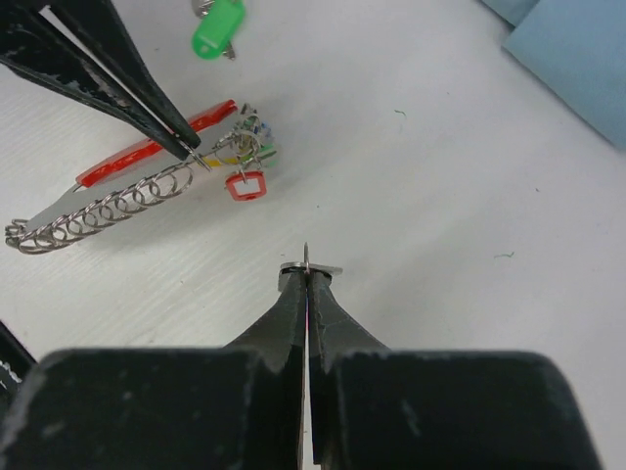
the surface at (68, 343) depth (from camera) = 25 centimetres
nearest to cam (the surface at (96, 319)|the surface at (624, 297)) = The surface at (96, 319)
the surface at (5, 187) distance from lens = 25 centimetres
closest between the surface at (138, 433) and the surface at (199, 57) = The surface at (138, 433)
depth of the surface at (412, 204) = 28 centimetres
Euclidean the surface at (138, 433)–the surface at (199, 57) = 28 centimetres
